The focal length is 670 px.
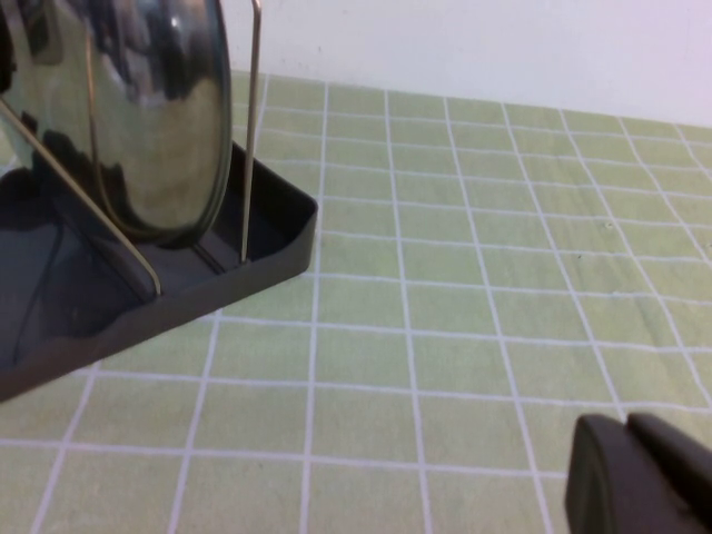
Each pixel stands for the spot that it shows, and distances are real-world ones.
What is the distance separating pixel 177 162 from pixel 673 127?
0.523m

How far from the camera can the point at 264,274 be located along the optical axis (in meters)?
0.380

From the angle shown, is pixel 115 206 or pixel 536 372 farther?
pixel 536 372

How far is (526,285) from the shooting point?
0.427 m

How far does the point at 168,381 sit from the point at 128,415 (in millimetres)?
26

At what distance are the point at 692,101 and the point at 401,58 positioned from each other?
0.272m

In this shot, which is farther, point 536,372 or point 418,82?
point 418,82

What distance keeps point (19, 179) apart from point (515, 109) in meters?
0.417

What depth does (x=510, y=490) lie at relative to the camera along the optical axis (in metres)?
0.310

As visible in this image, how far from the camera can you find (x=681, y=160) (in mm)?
586

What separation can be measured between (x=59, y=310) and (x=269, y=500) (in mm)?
157

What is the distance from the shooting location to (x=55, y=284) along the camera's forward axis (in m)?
0.371

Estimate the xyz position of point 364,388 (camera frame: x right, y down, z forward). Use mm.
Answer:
(5, 55, 343)

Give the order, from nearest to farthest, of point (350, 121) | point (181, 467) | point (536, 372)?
point (181, 467), point (536, 372), point (350, 121)

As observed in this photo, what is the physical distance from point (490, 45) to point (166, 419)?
1.426 ft

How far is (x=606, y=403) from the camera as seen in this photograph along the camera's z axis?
1.178 feet

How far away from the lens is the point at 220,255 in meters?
0.408

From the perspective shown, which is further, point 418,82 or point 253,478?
point 418,82

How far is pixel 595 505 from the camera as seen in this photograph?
9.6cm

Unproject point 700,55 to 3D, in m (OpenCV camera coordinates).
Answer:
(0.302, -0.198, 0.593)

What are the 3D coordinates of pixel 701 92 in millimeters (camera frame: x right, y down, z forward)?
(316, -172, 618)

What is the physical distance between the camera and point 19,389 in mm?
309

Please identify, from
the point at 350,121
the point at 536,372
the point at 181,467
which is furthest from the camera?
the point at 350,121
